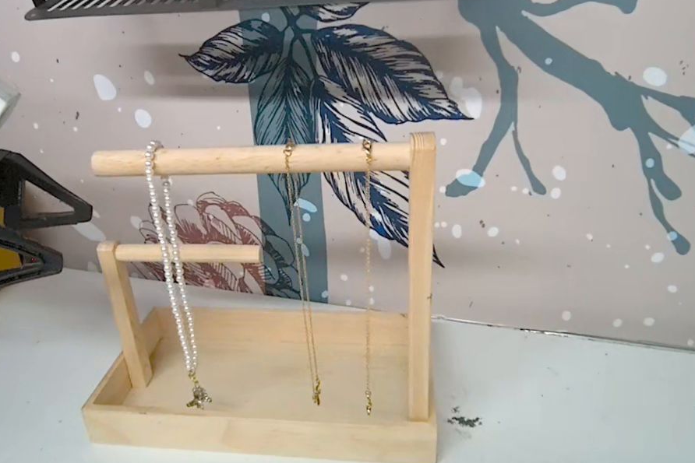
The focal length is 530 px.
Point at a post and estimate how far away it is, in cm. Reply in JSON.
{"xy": [425, 149], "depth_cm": 33.4}
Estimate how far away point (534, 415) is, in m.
0.462
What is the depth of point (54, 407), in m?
0.512
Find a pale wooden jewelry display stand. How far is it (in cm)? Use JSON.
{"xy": [321, 430], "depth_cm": 42.8}
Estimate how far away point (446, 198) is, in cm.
58.2
